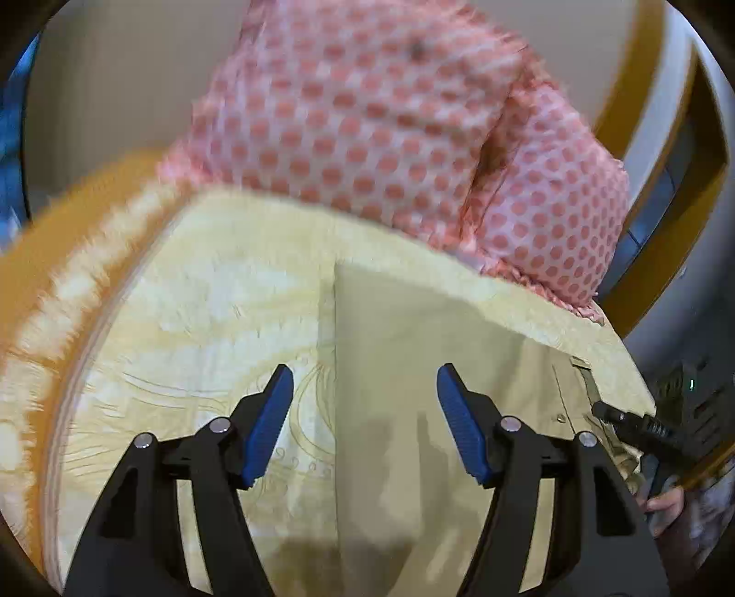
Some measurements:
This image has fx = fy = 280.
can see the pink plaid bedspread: no
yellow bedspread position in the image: (221, 294)
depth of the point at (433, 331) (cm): 26.0
